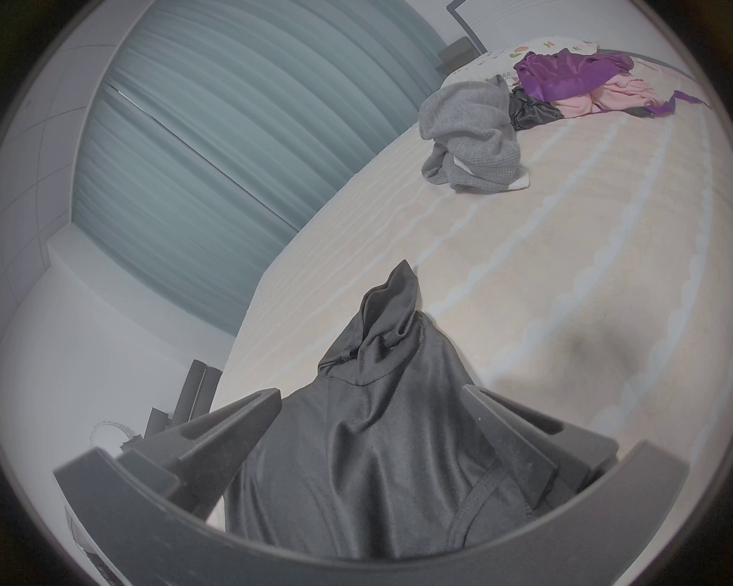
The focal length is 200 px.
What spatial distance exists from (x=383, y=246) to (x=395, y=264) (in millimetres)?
66

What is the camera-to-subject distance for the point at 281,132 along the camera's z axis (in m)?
0.968

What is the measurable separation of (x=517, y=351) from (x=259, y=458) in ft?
1.227

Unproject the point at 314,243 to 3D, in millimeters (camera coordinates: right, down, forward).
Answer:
(-180, -175, 668)

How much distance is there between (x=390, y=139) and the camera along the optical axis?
1.083 metres

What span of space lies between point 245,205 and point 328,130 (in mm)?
778

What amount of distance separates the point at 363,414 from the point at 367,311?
106 mm

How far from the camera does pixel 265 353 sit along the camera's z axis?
1.443 feet

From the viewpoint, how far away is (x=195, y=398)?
142.7 centimetres

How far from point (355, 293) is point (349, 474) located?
0.747 ft

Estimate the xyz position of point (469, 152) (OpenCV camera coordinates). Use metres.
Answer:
(0.125, -0.169, 0.189)

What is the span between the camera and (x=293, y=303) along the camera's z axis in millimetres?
474

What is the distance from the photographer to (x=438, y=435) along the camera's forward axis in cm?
11.9

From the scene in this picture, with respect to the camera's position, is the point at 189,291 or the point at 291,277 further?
the point at 189,291

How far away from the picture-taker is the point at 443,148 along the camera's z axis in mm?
275

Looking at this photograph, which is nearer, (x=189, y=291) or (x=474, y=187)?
(x=474, y=187)

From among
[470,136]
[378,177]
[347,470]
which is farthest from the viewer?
[378,177]

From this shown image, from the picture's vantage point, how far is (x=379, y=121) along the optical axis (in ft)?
3.289

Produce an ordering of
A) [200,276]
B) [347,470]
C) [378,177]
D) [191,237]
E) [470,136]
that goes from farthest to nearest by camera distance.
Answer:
[200,276], [191,237], [378,177], [470,136], [347,470]

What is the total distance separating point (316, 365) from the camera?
0.881 ft

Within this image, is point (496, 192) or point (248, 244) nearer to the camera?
point (496, 192)

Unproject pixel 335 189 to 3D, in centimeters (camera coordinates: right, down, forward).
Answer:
(-20.8, -71.4, 126.5)

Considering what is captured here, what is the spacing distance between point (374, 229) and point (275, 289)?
51.5 cm
